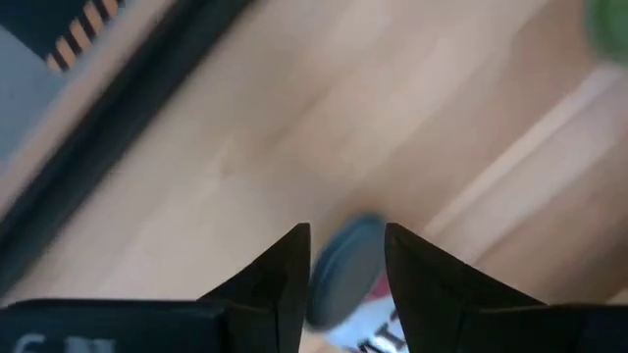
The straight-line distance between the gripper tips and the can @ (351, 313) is 0.093 metres.
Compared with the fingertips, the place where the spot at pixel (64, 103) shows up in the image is higher.
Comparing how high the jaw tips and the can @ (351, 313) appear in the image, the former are higher.
